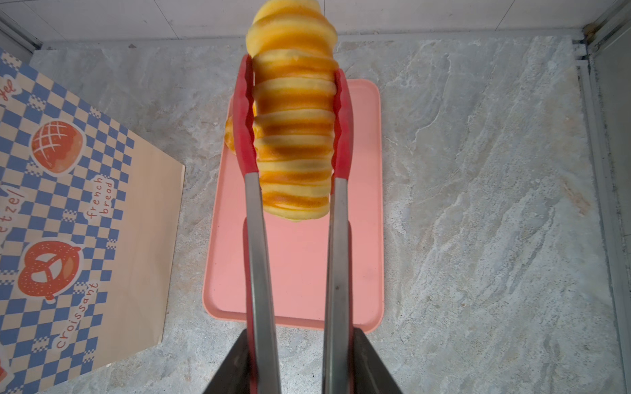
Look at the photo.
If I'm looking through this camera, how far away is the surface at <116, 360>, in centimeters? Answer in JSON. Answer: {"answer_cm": 25.6}
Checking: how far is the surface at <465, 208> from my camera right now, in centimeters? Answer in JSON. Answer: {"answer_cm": 35.1}
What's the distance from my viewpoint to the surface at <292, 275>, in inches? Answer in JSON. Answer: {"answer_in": 13.3}
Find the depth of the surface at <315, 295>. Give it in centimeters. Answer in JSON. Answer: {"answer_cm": 32.8}
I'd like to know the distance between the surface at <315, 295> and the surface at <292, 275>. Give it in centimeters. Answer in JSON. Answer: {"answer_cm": 4.4}
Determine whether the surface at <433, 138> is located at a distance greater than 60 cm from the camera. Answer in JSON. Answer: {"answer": false}
